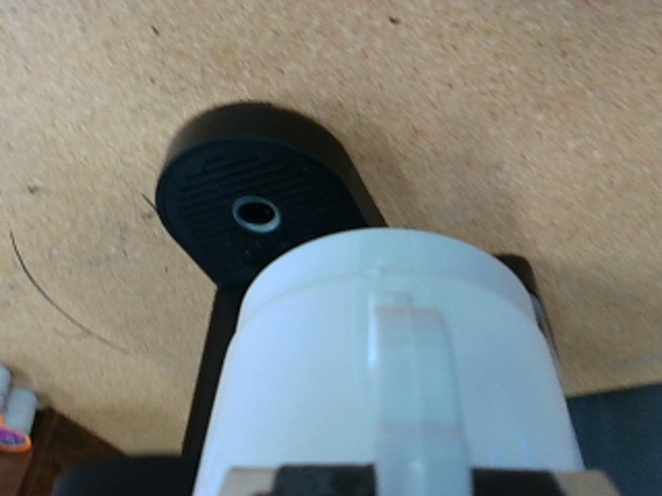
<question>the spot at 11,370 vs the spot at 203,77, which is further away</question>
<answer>the spot at 11,370</answer>
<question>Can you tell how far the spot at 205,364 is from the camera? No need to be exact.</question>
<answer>~385 mm</answer>
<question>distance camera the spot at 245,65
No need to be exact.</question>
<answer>~332 mm</answer>
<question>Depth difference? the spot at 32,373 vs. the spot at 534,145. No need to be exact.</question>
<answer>~232 mm</answer>
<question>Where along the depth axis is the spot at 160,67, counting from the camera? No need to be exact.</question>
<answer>~336 mm</answer>
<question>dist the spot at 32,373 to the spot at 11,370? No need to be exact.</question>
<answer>~20 mm</answer>
